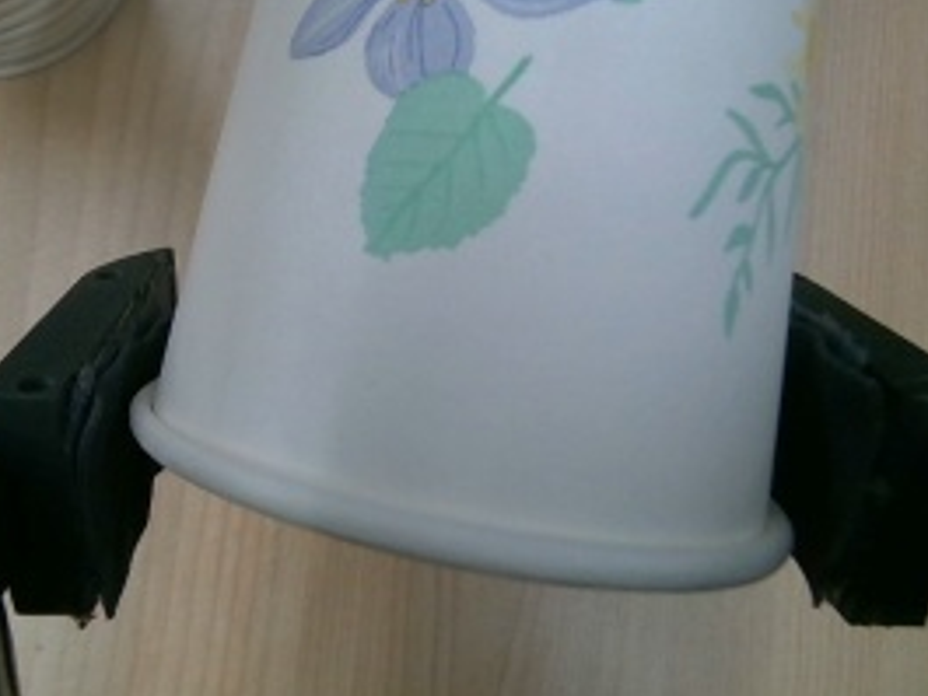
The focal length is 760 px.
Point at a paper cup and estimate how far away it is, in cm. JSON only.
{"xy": [467, 382], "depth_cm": 5.8}
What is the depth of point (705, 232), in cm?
6.3
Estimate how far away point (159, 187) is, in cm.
18.4
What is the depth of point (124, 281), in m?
0.084
